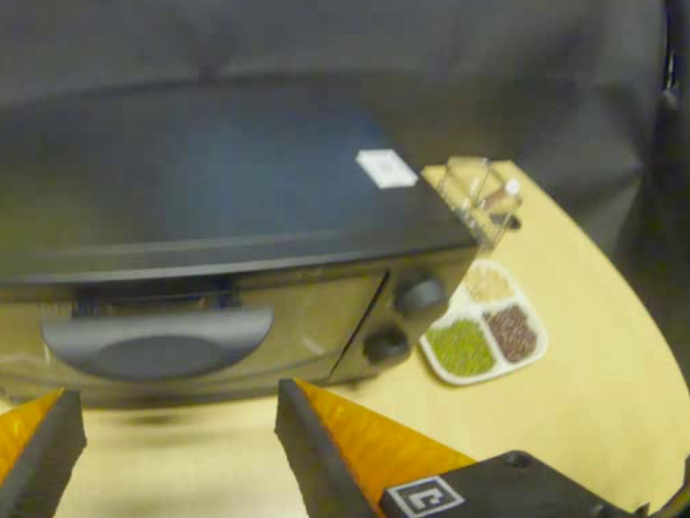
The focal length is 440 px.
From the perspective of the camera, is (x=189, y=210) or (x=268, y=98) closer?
(x=189, y=210)

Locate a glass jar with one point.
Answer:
[480,200]

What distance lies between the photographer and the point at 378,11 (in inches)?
20.16

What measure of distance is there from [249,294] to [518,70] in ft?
2.37

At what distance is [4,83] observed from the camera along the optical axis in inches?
14.28

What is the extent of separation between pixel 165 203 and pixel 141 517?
0.24 metres

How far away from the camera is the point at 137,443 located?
271 millimetres

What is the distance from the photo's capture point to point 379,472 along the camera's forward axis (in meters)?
0.10

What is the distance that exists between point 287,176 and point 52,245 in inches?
5.54

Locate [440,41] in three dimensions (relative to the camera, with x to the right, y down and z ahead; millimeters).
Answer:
(178, -352, 584)

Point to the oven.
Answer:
(179, 252)

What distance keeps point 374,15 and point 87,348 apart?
0.57m

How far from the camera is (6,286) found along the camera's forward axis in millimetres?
150

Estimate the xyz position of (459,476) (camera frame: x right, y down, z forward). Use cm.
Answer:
(3.3, 5.7, 9.0)

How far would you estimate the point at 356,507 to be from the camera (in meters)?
0.09

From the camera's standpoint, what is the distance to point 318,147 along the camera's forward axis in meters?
0.28

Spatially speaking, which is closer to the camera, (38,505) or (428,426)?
(38,505)

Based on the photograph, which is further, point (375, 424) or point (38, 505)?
point (375, 424)

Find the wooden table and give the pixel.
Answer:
(601, 388)

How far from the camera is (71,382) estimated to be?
235 mm
